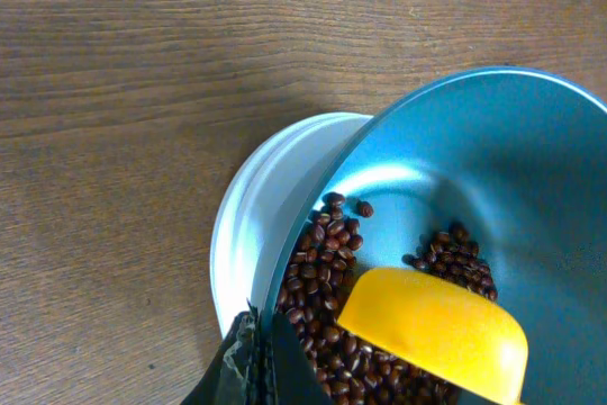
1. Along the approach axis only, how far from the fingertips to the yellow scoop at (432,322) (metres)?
The yellow scoop at (432,322) is 0.021 m ahead.
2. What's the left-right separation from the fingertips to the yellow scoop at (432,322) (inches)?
For the yellow scoop at (432,322): 2.2 in to the right.
